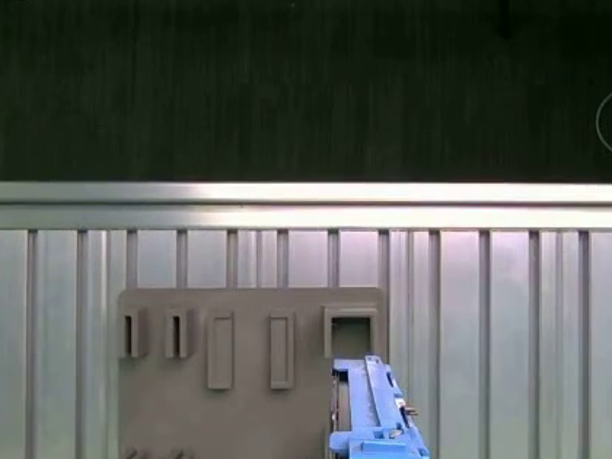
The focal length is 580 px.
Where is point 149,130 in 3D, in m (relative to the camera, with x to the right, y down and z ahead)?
(-0.348, -0.221, 1.317)

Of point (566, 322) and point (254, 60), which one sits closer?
point (566, 322)

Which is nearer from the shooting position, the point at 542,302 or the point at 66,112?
the point at 542,302

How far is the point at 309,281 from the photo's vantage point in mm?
452

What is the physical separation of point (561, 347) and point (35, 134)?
1.238 meters

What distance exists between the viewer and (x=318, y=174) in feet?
4.237

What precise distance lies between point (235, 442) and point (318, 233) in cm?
17.3

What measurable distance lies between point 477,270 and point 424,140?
87.2 cm

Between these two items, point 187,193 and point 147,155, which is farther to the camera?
point 147,155

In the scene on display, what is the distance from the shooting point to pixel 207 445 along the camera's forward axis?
0.444m

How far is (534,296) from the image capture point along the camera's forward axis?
1.460ft

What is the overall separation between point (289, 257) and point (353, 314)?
75 millimetres

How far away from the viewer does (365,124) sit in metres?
1.288

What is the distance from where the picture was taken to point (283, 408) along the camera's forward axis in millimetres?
440

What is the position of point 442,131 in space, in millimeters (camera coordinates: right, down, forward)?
(305, -218, 1276)

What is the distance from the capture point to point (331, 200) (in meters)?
0.453

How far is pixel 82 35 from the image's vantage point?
1333 millimetres

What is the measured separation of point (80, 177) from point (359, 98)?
2.123ft

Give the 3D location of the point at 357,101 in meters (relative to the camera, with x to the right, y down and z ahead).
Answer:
(0.117, -0.286, 1.291)

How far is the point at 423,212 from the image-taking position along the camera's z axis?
1.482 feet

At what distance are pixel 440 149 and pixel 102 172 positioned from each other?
29.81 inches
